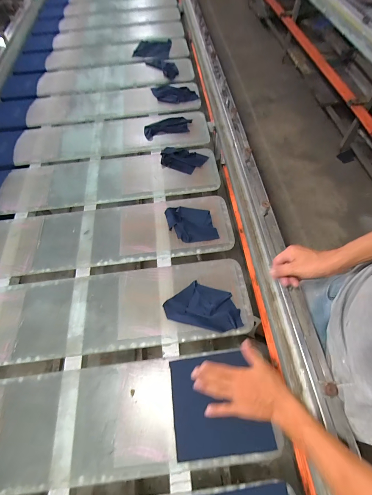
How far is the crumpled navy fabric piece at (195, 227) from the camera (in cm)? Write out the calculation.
Endpoints: (168, 228), (216, 229)
Actual size ≈ 14.2 cm
Size in the image = √((216 − 168)² + (229 − 228)²) = 48 px
Focal length ≈ 250 px
Depth = focal length × actual size / size in the image = 250 × 14.2 / 48 = 74.0 cm
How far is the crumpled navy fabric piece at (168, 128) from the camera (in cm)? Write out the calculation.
Endpoints: (144, 132), (192, 122)
Actual size ≈ 19.3 cm
Size in the image = √((192 − 144)² + (132 − 122)²) = 49 px
Depth = focal length × actual size / size in the image = 250 × 19.3 / 49 = 98.5 cm
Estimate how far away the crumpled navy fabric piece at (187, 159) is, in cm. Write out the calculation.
Endpoints: (161, 151), (203, 165)
Actual size ≈ 15.5 cm
Size in the image = √((203 − 161)² + (165 − 151)²) = 44 px
Depth = focal length × actual size / size in the image = 250 × 15.5 / 44 = 88.1 cm
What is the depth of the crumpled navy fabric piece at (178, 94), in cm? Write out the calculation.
Endpoints: (151, 92), (199, 97)
Actual size ≈ 20.8 cm
Size in the image = √((199 − 151)² + (97 − 92)²) = 48 px
Depth = focal length × actual size / size in the image = 250 × 20.8 / 48 = 108.3 cm
